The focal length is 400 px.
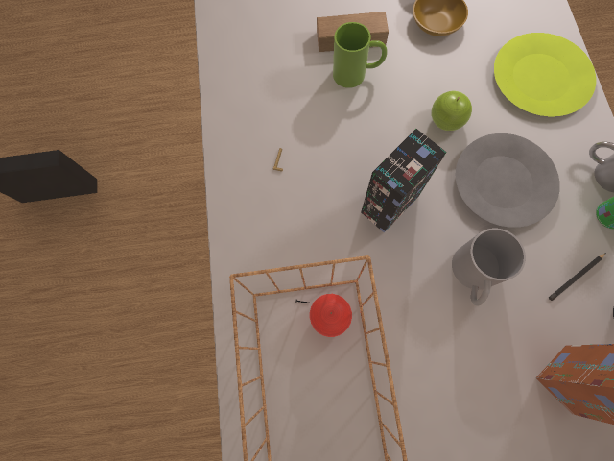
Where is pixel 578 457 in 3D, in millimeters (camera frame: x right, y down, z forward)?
(423, 353, 629)

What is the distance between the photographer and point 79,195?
5.696 ft

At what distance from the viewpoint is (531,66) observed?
82.9cm

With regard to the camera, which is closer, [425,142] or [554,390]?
[425,142]

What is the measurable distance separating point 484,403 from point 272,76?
0.729m

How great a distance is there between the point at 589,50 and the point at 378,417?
2.038 meters

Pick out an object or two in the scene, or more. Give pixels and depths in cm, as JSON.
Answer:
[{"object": "bowl", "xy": [440, 15], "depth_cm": 87.3}, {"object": "plate", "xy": [545, 74], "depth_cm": 82.2}, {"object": "mug", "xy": [491, 259], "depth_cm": 71.8}]

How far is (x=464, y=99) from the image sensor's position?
2.435 ft

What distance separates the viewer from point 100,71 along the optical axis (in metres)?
1.921

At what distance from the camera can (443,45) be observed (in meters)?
0.856

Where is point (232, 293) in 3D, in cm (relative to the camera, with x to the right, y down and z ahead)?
(-9.6, 8.1, 52.4)

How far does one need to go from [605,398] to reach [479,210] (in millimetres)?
337

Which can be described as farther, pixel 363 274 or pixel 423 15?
pixel 423 15

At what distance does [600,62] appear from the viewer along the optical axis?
1841mm

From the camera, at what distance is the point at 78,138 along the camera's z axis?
71.68 inches

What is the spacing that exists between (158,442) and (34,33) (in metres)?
1.997

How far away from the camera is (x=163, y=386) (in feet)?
4.940

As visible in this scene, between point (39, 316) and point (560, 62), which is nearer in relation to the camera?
point (560, 62)
